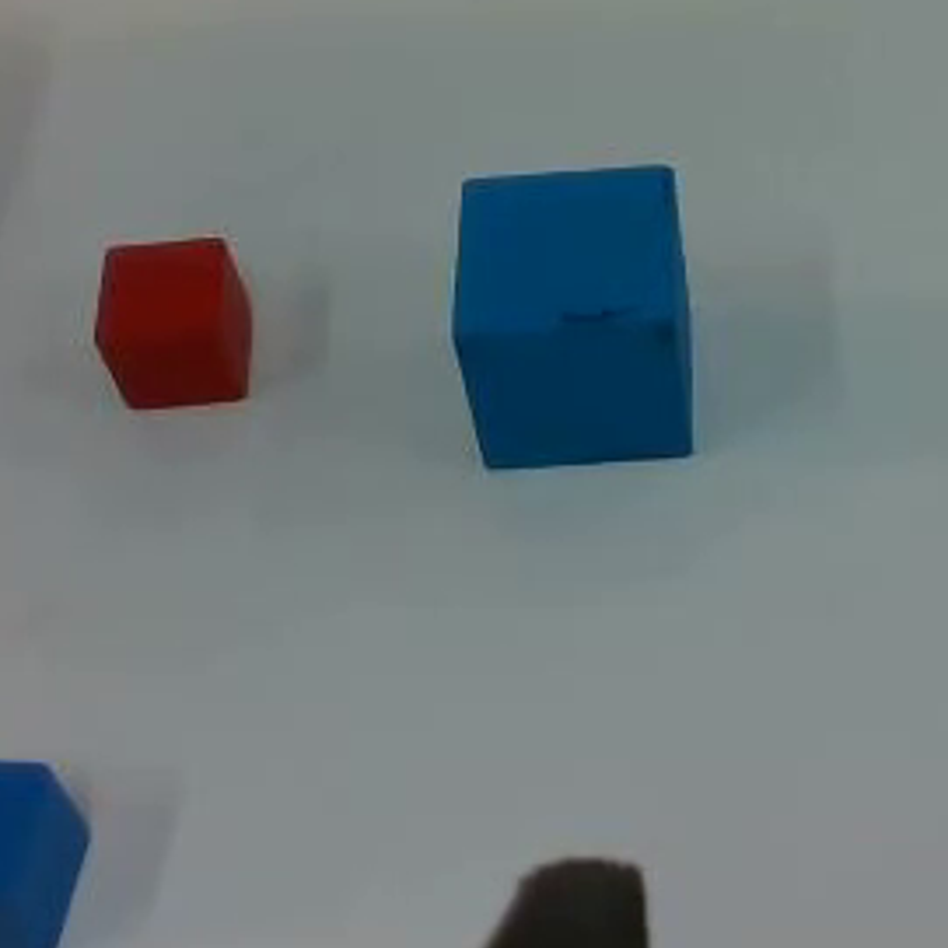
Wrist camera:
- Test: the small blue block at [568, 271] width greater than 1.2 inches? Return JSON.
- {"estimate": true}
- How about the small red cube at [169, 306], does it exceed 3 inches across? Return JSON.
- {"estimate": false}
